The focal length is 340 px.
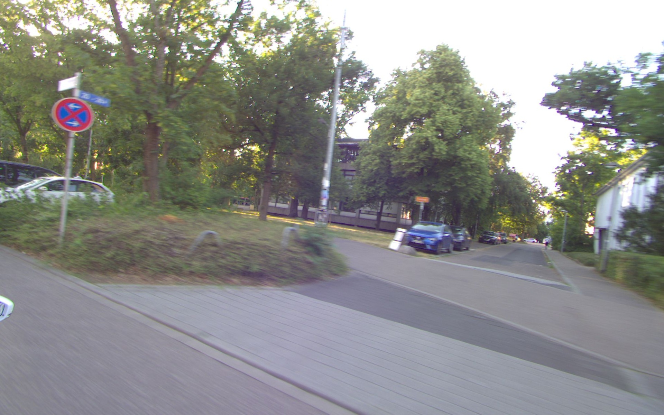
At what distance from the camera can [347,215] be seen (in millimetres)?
49064

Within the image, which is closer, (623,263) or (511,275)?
(511,275)

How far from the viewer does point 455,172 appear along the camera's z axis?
25625 mm

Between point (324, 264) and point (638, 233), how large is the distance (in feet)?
47.9

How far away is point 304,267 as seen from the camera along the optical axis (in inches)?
255

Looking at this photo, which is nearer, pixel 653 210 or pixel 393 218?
pixel 653 210

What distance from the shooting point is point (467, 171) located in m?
25.9

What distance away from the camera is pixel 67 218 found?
278 inches

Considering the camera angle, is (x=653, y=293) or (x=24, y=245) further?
(x=653, y=293)

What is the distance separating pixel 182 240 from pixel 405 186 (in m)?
24.1

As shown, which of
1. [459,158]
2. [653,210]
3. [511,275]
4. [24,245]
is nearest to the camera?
[24,245]

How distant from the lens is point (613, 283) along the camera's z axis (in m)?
12.2

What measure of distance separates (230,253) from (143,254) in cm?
145

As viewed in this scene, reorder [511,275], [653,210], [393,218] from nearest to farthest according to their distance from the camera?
1. [511,275]
2. [653,210]
3. [393,218]

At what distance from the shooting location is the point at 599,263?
17.1 m

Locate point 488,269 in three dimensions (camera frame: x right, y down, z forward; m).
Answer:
(5.24, 1.73, 11.58)

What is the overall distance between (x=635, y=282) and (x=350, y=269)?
9404 millimetres

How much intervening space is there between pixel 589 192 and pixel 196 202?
4522 cm

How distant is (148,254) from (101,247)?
32.2 inches

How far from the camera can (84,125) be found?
6351 millimetres

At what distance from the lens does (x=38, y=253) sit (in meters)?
6.49

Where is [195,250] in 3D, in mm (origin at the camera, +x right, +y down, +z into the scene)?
(-2520, 597, 6216)

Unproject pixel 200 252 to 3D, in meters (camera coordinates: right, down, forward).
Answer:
(-2.43, 0.62, 6.21)
